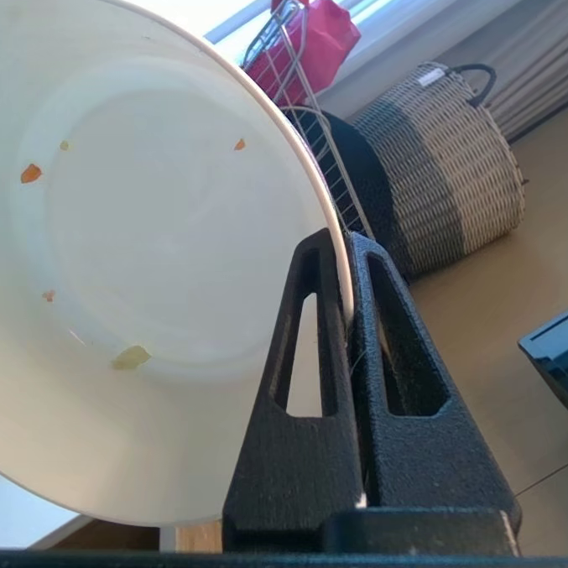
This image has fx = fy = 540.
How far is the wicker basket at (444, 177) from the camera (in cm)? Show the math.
Physical size ≈ 38.9 cm
Edge pixels: (415, 69), (465, 255)
Size in the image = √((465 − 415)² + (255 − 69)²) = 193 px
Depth = focal length × physical size ÷ size in the image = 540 × 38.9 ÷ 193 = 108.8 cm
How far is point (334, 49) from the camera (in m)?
0.921
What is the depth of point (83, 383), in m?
0.181
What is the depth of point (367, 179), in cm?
99.1
